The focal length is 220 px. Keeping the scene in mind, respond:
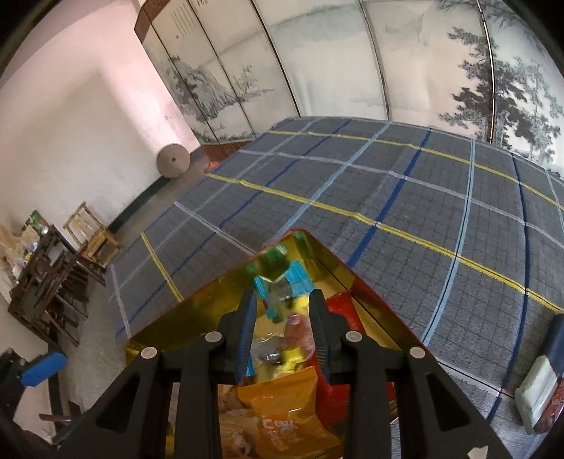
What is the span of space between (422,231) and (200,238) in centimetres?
32.0

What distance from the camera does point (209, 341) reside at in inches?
3.04

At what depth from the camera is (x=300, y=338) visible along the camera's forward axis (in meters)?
0.163

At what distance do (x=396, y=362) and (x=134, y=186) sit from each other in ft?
10.143

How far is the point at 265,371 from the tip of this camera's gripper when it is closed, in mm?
74

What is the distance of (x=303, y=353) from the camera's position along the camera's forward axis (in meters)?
0.154

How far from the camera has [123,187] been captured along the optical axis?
221.1 centimetres

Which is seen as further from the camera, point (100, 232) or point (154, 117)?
point (154, 117)

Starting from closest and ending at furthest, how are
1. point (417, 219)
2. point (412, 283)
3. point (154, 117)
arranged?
point (412, 283)
point (417, 219)
point (154, 117)

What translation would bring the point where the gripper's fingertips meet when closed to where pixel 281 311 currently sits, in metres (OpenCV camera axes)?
(-0.001, 0.030, 0.063)

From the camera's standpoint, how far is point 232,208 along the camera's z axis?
36.1 cm

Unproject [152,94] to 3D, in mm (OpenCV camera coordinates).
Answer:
(-1694, -1916, 2006)

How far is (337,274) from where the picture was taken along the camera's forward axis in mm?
185

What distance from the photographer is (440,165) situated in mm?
266

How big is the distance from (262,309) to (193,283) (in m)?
0.117

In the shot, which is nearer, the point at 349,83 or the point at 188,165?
the point at 349,83

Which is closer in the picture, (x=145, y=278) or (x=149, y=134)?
(x=145, y=278)

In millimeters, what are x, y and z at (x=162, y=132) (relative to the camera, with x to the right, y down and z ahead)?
(-1597, -1442, 2337)

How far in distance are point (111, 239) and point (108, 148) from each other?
123.5cm

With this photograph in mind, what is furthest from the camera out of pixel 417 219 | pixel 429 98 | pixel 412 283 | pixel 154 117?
pixel 154 117

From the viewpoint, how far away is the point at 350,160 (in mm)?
346

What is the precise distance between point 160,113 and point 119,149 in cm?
72.6

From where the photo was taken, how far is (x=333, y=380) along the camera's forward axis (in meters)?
0.070

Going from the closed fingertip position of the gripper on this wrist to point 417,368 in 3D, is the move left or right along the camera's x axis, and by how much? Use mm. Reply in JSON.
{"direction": "right", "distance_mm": 52}

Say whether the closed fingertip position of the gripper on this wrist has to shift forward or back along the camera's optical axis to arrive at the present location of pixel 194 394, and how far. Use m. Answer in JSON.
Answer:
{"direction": "back", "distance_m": 0.079}

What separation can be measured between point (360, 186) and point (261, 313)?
219mm

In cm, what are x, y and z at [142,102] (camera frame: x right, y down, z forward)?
(-180.3, -178.2, 195.6)
